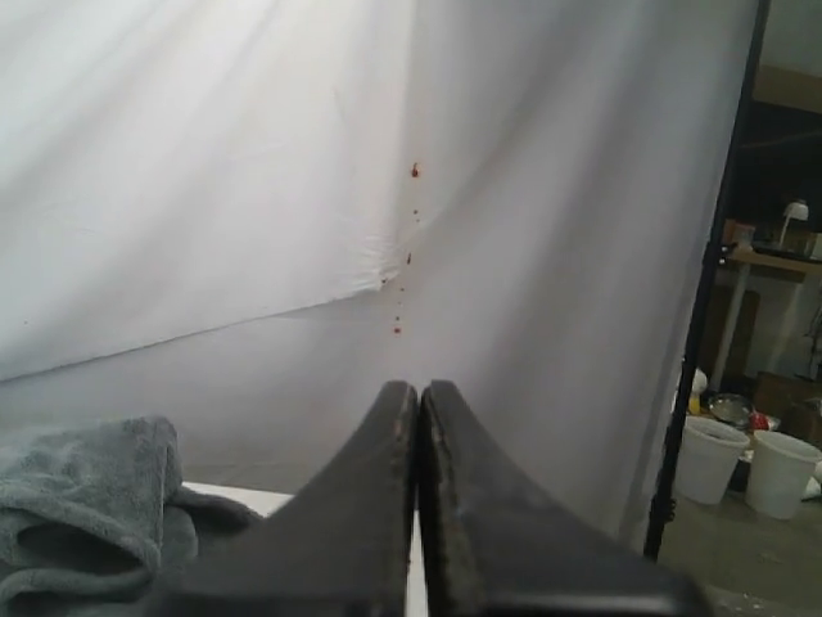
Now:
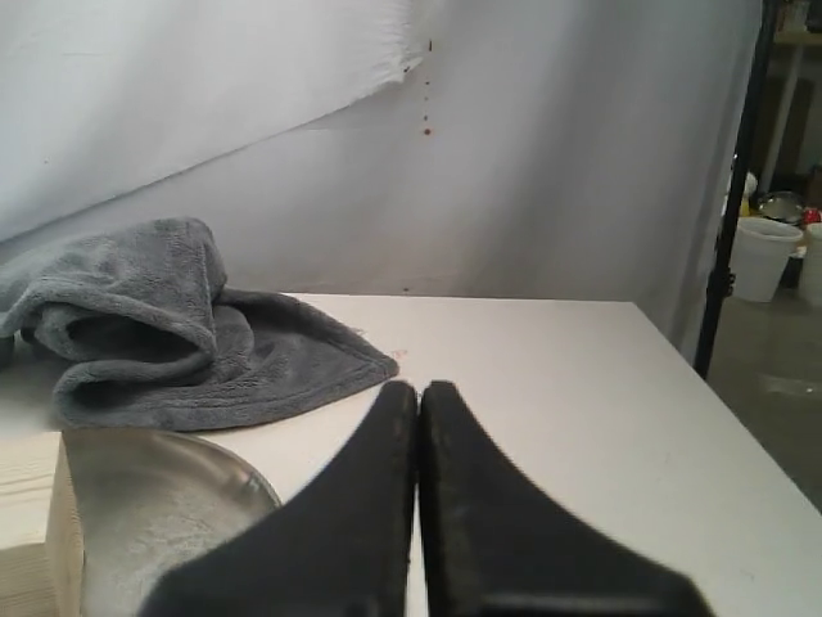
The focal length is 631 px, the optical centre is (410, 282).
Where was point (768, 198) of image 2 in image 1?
[718, 399]
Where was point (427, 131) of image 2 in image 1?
[396, 330]
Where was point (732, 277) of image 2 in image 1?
[673, 503]
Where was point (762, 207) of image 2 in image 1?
[712, 407]
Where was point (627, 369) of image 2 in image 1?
hidden
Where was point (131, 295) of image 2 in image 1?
[88, 502]
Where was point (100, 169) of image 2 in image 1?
[79, 332]
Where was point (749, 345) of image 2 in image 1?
[698, 551]
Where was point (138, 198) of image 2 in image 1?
[109, 363]
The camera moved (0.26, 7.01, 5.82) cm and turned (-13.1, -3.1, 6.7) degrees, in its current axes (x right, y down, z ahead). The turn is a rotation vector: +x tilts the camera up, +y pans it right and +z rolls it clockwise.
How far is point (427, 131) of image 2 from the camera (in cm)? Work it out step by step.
Same point in image 1: (396, 330)
Lens distortion: small
Without the rotation = (396, 330) rotated by (13.1, 3.1, -6.7) degrees = (427, 184)
Disparity in y = 184 - 131 = 53 px
Pixels from centre = 184 - 282 = -98 px
Depth = (focal length × move down - pixels from centre × move ahead) / disparity = (631 × 7.01 - (-98) × 5.82) / 53 = (4423.31 - (-570.36)) / 53 = 4993.67 / 53 = 94.2 cm
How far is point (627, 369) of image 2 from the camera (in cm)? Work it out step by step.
Same point in image 1: hidden, so can't triangulate
Depth by eye ≈ 59.3 cm
